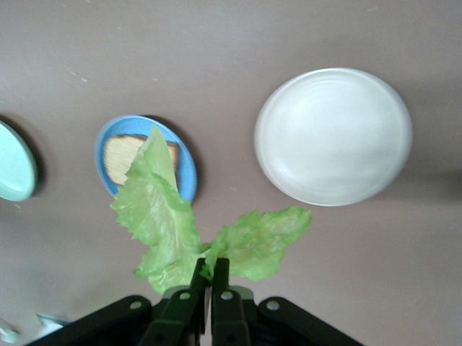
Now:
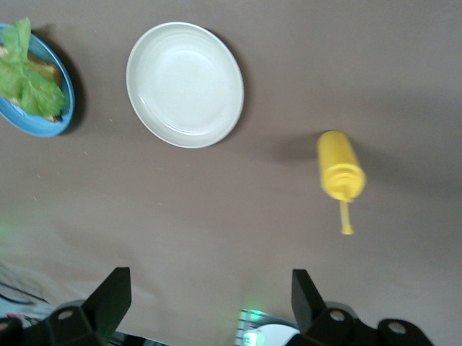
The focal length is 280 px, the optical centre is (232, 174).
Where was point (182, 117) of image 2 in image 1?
[322, 172]
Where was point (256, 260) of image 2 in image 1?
[429, 328]
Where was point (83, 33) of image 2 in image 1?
[201, 106]
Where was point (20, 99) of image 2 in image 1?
hidden
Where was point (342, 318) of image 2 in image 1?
on the gripper
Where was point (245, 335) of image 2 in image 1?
out of view
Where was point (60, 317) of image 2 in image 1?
on the gripper
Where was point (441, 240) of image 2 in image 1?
out of view
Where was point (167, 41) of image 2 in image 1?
[303, 94]
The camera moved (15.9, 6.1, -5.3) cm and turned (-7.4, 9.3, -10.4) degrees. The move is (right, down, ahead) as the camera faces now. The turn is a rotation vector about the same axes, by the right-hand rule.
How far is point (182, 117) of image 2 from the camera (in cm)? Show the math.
In image 1: (322, 172)
Lens distortion: small
With the camera's turn undone = (322, 172) rotated by (7.4, -9.3, 10.4) degrees = (277, 148)
Shift in x = 277 - 182 = 95 px
Pixels from centre = 277 - 232 = 45 px
Depth = (focal length · move right - pixels from centre · move ahead) / shift = (280 · 15.9 - 45 · (-5.3)) / 95 = (4452 - (-238.5)) / 95 = 4690.5 / 95 = 49.4 cm
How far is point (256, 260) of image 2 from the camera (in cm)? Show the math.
In image 1: (429, 328)
Lens distortion: small
With the camera's turn undone = (429, 328) rotated by (7.4, -9.3, 10.4) degrees = (336, 298)
Shift in x = 336 - 256 = 80 px
Pixels from centre = 336 - 232 = 104 px
Depth = (focal length · move right - pixels from centre · move ahead) / shift = (280 · 15.9 - 104 · (-5.3)) / 80 = (4452 - (-551.2)) / 80 = 5003.2 / 80 = 62.5 cm
